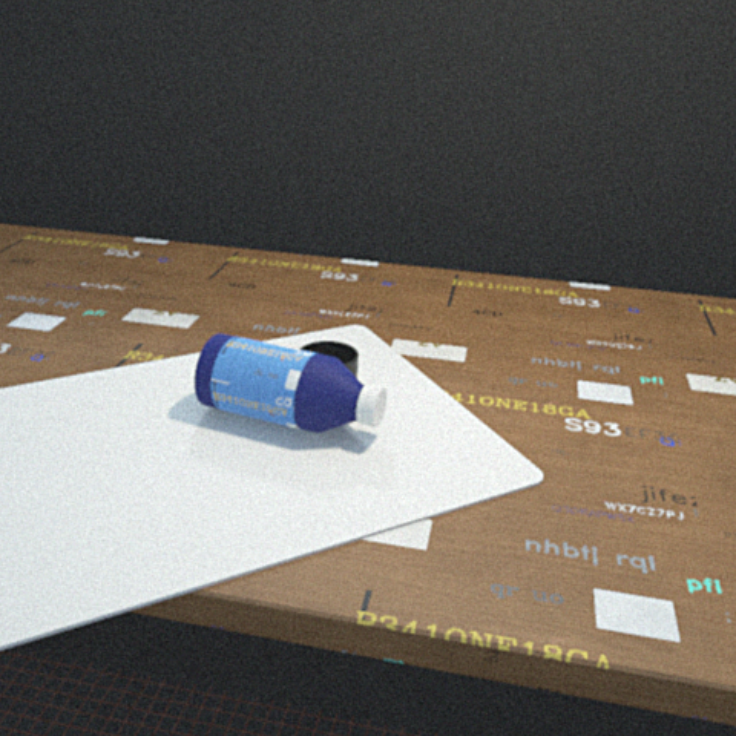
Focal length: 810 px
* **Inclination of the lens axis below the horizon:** 27 degrees
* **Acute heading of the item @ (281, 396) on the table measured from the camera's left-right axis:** 21 degrees
